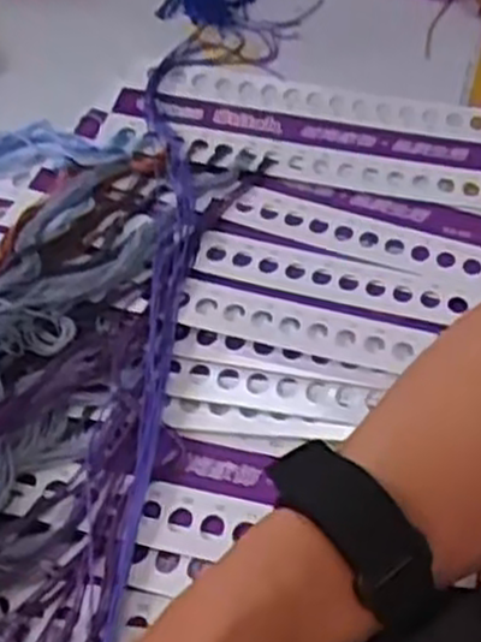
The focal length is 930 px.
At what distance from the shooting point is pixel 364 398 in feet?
1.349

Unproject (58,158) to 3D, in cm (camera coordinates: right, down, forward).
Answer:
(-9.4, -8.4, 50.9)

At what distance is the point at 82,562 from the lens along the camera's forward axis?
0.362 m

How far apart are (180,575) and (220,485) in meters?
0.044

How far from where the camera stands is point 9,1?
0.622 metres

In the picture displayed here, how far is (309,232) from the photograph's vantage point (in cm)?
48.1

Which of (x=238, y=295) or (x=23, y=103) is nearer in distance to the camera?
(x=238, y=295)

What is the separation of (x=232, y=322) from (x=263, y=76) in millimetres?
200

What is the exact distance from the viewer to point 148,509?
1.249 feet

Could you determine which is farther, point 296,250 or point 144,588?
point 296,250

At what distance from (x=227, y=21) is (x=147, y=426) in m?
0.317

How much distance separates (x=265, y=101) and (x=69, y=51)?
141 mm

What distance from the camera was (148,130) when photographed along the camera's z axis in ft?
1.749

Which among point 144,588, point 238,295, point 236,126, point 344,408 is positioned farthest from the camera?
point 236,126

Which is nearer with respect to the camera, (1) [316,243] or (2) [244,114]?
(1) [316,243]

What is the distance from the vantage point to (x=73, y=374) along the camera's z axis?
1.370 feet

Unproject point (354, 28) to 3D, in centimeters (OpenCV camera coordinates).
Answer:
(7.3, -18.4, 60.0)

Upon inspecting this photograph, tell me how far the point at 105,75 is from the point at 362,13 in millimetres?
172

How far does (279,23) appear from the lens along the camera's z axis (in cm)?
60.6

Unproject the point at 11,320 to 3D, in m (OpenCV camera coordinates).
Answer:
(-0.098, 0.001, 0.412)

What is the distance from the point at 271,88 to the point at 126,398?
0.791 ft

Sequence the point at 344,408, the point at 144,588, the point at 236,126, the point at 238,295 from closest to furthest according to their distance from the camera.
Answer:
the point at 144,588 → the point at 344,408 → the point at 238,295 → the point at 236,126

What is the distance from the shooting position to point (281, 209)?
1.610 feet
